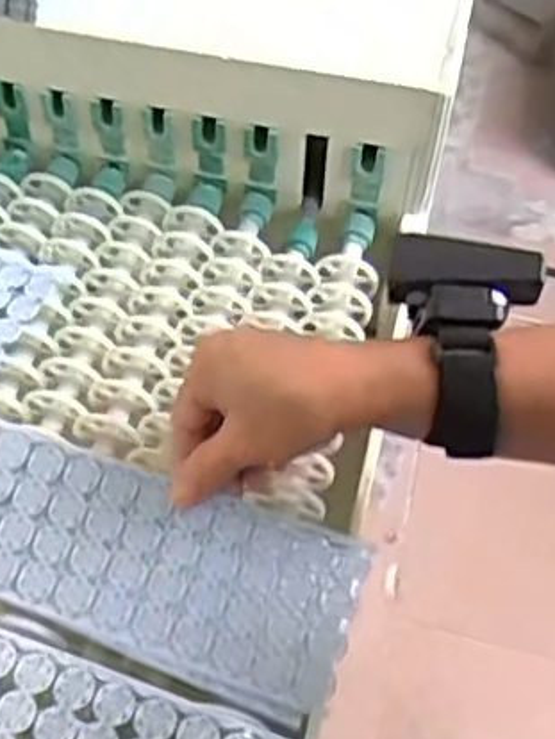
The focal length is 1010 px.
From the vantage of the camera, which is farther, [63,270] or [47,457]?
[63,270]

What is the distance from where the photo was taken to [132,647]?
48.2 centimetres

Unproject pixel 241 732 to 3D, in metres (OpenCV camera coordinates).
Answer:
(-0.016, 0.162, 0.462)

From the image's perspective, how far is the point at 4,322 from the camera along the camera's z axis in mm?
597

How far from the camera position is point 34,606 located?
0.490 metres

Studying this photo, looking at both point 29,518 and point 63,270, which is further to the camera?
point 63,270

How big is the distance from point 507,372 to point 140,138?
1.125ft

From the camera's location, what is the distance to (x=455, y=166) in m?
2.072

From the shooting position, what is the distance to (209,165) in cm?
68.7

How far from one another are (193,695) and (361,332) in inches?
9.90

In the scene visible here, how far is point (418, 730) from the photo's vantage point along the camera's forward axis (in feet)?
4.618

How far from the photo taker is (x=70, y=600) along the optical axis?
491 millimetres

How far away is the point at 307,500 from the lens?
0.547 metres

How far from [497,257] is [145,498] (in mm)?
209

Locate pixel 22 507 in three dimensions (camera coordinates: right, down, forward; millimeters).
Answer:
(-129, 70, 511)

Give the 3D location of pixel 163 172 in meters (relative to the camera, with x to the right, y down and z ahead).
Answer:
(-0.080, -0.139, 0.701)

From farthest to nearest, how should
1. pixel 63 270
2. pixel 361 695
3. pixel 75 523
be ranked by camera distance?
pixel 361 695, pixel 63 270, pixel 75 523

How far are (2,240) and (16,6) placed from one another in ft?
0.491

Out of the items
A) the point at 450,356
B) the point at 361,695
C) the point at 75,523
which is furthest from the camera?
the point at 361,695

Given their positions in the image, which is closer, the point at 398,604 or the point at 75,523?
the point at 75,523

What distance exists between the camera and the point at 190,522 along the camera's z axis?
50.7 cm

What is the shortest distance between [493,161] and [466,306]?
63.45 inches

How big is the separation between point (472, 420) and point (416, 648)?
111.2 cm
